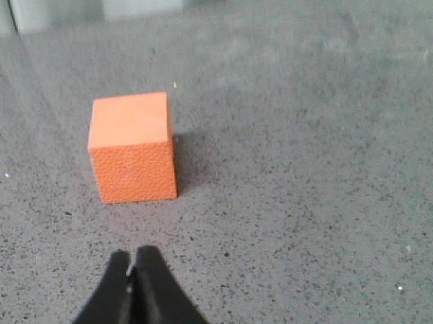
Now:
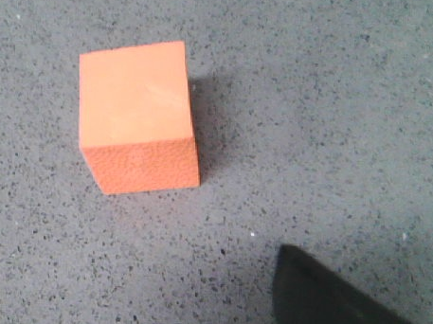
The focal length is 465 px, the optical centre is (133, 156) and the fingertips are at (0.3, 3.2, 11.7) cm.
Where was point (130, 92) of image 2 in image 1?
[127, 118]
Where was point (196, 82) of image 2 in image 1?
[179, 136]
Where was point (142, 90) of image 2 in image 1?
[135, 117]
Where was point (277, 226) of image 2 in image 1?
[234, 222]
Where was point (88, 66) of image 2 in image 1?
[100, 105]
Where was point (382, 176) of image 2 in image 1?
[314, 191]
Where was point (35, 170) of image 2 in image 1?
[51, 189]
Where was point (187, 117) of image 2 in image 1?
[165, 129]
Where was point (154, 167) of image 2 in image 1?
[141, 172]
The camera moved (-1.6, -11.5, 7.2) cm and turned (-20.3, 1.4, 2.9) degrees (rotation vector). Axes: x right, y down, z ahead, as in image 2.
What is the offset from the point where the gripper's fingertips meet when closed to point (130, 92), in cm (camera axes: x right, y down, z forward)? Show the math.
Match in image 1: (127, 118)
Lens distortion: small
Without the rotation = (127, 118) rotated by (20.3, -1.4, -2.9) degrees = (108, -60)
Disparity in y = -60 - 92 = -152 px
Pixels from centre = -60 - 156 = -216 px
Depth = (focal length * move down - pixels from centre * move ahead) / disparity = (465 * (-11.5) - (-216) * 7.2) / (-152) = (-5347.5 - (-1555.2)) / (-152) = -3792.3 / (-152) = 24.9 cm
Right of the camera = (x - centre x) * depth / focal length = (130 - 133) * 24.9 / 465 = -0.2 cm
Down from the camera = (y - centre y) * depth / focal length = (92 - 156) * 24.9 / 465 = -3.4 cm
Offset = (right, down, depth) - fingertips = (-0.2, -3.4, 24.9) - (0.3, 3.2, 11.7) = (-0.5, -6.6, 13.2) cm
Would the fingertips close on that exact spot? no
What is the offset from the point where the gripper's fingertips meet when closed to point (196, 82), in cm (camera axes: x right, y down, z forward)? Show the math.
Match in image 1: (179, 136)
Lens distortion: small
Without the rotation = (179, 136) rotated by (20.3, -1.4, -2.9) degrees = (165, -41)
Disparity in y = -41 - 82 = -123 px
Pixels from centre = -41 - 156 = -197 px
Depth = (focal length * move down - pixels from centre * move ahead) / disparity = (465 * (-11.5) - (-197) * 7.2) / (-123) = (-5347.5 - (-1418.4)) / (-123) = -3929.1 / (-123) = 31.9 cm
Right of the camera = (x - centre x) * depth / focal length = (196 - 133) * 31.9 / 465 = 4.3 cm
Down from the camera = (y - centre y) * depth / focal length = (82 - 156) * 31.9 / 465 = -5.1 cm
Offset = (right, down, depth) - fingertips = (4.3, -5.1, 31.9) - (0.3, 3.2, 11.7) = (4.0, -8.3, 20.2) cm
Would the fingertips close on that exact spot? no
